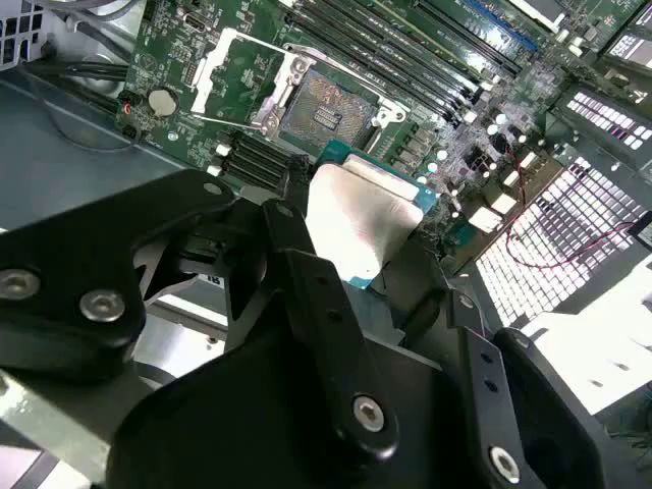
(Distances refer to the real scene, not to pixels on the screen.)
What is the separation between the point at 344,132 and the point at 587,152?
6.73 inches

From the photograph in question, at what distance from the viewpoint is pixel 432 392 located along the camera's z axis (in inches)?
3.25

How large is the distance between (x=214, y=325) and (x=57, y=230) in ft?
0.547

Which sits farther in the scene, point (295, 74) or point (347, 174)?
point (295, 74)

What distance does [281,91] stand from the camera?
11.44 inches

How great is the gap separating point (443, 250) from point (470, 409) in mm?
298

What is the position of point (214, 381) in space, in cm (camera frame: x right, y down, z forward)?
(-1.7, 2.2, 6.3)

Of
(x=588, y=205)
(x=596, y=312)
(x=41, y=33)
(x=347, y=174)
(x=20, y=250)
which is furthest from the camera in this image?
(x=41, y=33)

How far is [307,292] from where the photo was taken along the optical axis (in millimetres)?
79

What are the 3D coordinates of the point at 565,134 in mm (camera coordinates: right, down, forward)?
(179, -80, 297)

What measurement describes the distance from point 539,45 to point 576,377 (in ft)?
1.448

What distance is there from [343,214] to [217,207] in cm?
5.7

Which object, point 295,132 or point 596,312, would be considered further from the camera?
point 295,132

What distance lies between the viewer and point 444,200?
348mm

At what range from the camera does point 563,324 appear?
23.0 centimetres

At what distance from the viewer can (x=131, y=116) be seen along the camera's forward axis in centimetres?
31.1

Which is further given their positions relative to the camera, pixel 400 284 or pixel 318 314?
pixel 400 284

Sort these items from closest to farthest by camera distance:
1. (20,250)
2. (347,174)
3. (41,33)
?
(20,250) < (347,174) < (41,33)

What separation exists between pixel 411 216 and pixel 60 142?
0.841ft

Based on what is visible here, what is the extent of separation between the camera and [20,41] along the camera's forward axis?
0.268 meters

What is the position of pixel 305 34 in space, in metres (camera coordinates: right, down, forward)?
(-0.013, -0.143, 0.275)

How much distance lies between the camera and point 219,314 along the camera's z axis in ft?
0.737

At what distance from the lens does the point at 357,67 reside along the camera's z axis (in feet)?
0.939
